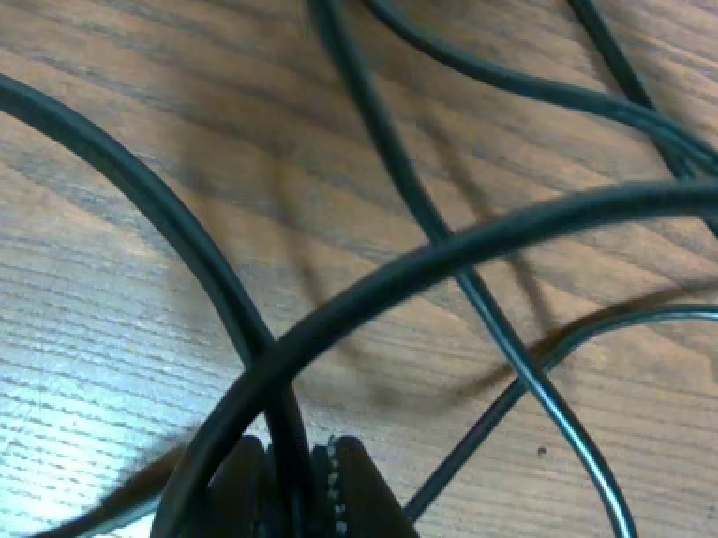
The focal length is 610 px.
Give me the depth of the point at 274,293. A rough figure will do. Write numbers in words.
Answer:
Seventeen centimetres.
how far is it the point at 96,493 to the point at 165,128
A rough figure will do. Write numbers in words.
Answer:
Ten centimetres.
depth from camera for the point at 604,15
A rough figure will do. Write numbers in words.
Answer:
Eighteen centimetres.
Tell me how far it is between the point at 330,167 and the point at 102,420. A rough figure will do. Write numbers in words.
Answer:
Nine centimetres.
From the camera, how far is the point at 96,493? A rough figure will do. Write numbers in words.
Answer:
Sixteen centimetres.
I'm checking: the point at 165,128 further than 6.8 centimetres from the camera?
Answer:
Yes.
